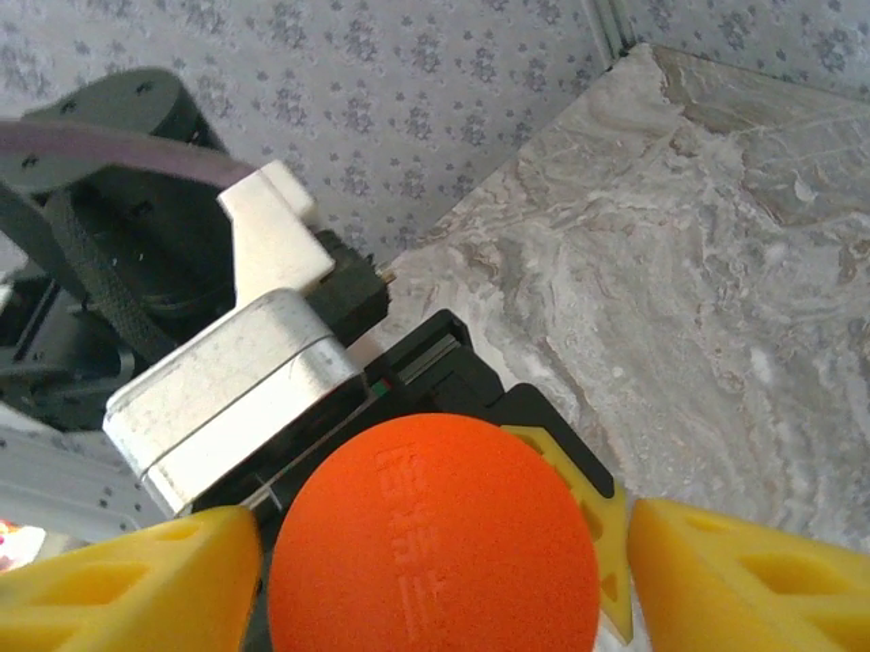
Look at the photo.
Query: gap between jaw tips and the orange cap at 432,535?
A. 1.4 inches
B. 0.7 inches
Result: B. 0.7 inches
